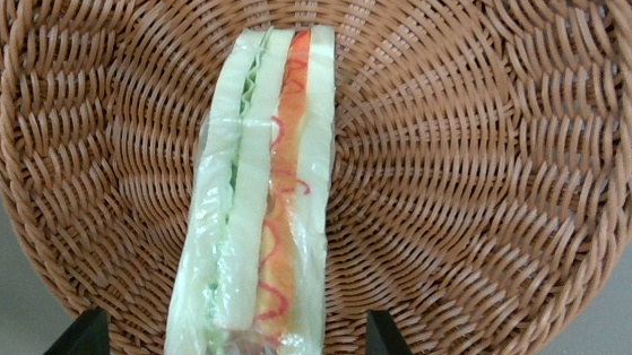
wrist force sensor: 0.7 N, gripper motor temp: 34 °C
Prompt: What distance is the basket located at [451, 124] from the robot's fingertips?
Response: 5.6 inches

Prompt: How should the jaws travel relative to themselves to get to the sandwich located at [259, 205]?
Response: right: 0.3 inches; up: 1.7 inches; back: 0.2 inches

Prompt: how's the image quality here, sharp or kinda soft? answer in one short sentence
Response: The image is a bit soft and low-resolution, but the main things are still easy to make out.

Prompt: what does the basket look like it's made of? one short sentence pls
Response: It looks like it's made of woven brown wicker or a wicker-like material.

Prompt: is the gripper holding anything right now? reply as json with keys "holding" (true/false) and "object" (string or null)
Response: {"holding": false, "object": null}

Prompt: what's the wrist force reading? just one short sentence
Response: The wrist force sensor reads 0.7 N.

